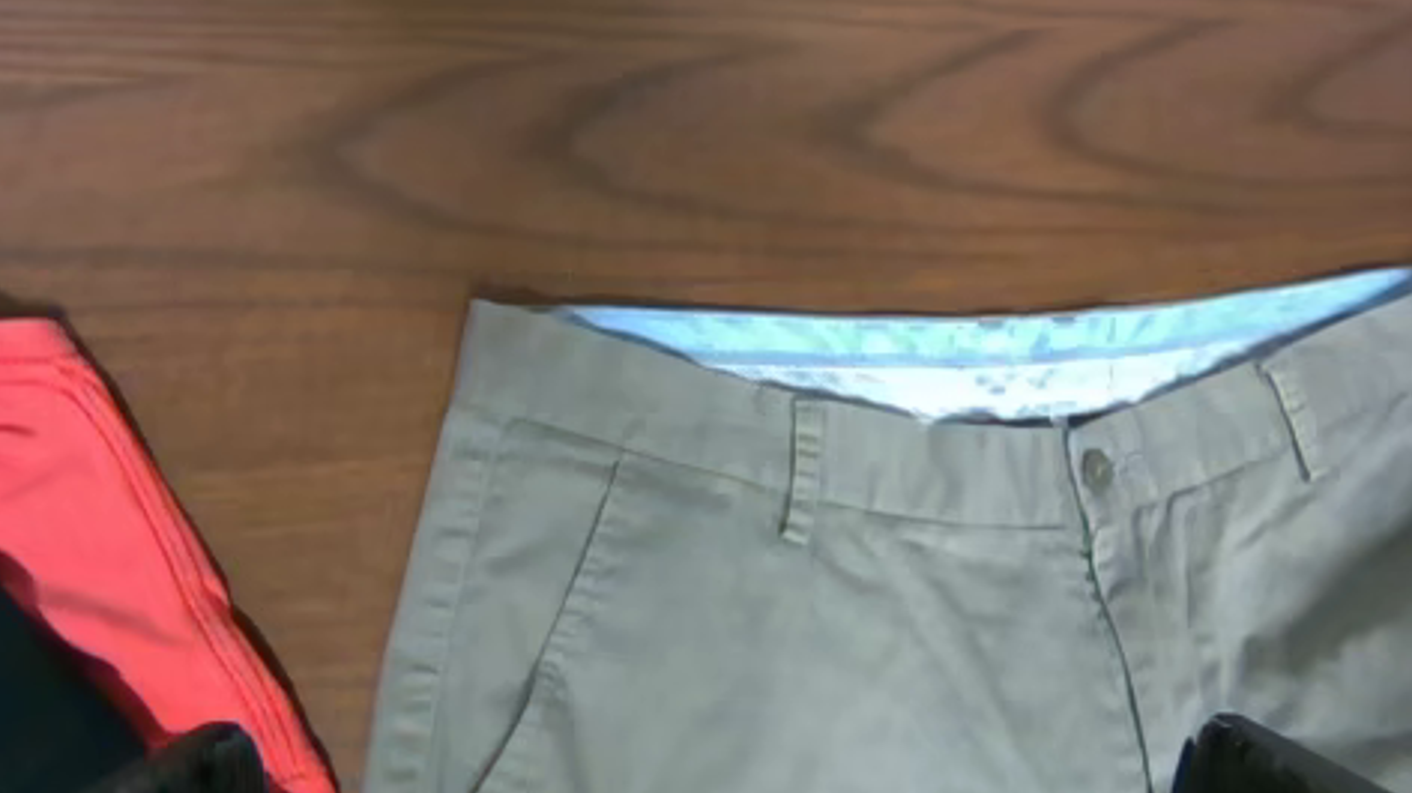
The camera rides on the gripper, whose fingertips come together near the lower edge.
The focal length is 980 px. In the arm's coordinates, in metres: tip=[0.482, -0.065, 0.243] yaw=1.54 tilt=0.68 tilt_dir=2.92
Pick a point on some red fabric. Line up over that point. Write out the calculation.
Red fabric: pixel (10, 456)
Spot straight below the gripper: (613, 669)
Gap right in the picture ≈ -0.195 m
Gap up in the picture ≈ 0.066 m
Picture right, in the arm's axes = (cos(yaw), sin(yaw)) = (cos(1.54), sin(1.54)) = (0.031, 1.000)
Picture up, in the arm's axes = (-sin(yaw), cos(yaw)) = (-1.000, 0.031)
Move = gap right × picture right + gap up × picture up = -0.195 × (0.031, 1.000) + 0.066 × (-1.000, 0.031) = (-0.072, -0.193) m
Goal = tip + move = (0.482, -0.065) + (-0.072, -0.193) = (0.410, -0.258) m
Length of the move = √((-0.072)² + (-0.193)²) = 0.206 m
Lined up to begin with (within 0.02 m)? 0.206 ≥ 0.02, so no
